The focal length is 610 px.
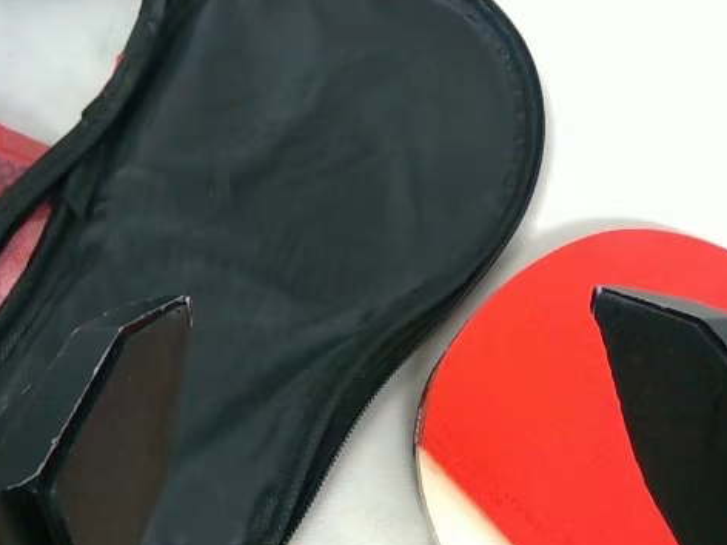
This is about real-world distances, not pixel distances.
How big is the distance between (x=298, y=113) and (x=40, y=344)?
0.405 feet

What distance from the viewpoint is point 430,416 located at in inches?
7.64

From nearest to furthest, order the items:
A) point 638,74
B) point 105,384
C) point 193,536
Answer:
point 105,384, point 193,536, point 638,74

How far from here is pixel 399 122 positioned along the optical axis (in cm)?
23.6

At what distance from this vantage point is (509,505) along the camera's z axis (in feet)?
0.612

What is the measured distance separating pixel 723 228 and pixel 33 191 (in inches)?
9.86

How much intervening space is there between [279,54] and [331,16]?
28 millimetres

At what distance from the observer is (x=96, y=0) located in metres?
0.250

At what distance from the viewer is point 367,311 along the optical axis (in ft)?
0.691

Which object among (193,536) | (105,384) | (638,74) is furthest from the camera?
(638,74)

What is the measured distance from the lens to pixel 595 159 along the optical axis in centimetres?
23.7

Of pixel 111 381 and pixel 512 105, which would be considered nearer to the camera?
pixel 111 381

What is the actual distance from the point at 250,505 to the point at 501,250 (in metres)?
0.120

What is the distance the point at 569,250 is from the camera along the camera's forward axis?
0.697 feet

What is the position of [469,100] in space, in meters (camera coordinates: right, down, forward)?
(0.041, -0.068, 0.239)

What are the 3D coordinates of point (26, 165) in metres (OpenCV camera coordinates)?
(-0.117, -0.037, 0.200)

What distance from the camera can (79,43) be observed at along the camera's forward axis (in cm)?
24.4

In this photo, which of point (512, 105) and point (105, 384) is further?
point (512, 105)

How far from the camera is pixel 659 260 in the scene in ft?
0.697

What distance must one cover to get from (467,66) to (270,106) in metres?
0.080

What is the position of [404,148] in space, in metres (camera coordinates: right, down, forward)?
(0.015, -0.047, 0.232)

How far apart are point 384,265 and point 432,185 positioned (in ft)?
0.121

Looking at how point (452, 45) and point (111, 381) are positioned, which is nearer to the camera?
point (111, 381)
